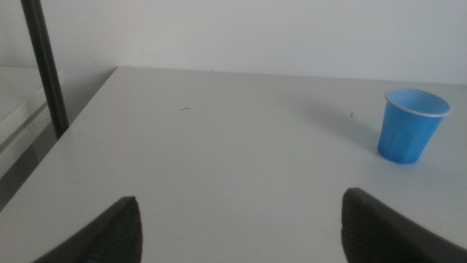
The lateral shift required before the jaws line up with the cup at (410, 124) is 0.20 m right.
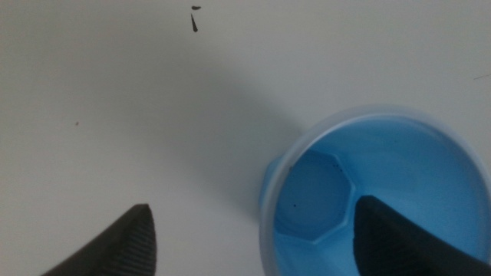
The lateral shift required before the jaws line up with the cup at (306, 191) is 0.03 m right.
